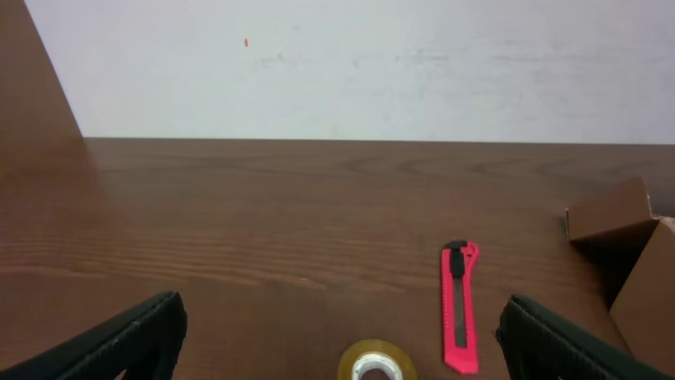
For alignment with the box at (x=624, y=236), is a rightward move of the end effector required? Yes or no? Yes
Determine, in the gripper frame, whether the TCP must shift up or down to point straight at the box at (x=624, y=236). Down
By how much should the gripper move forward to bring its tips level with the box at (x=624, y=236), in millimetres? Roughly 176 millimetres
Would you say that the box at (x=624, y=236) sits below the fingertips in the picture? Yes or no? No
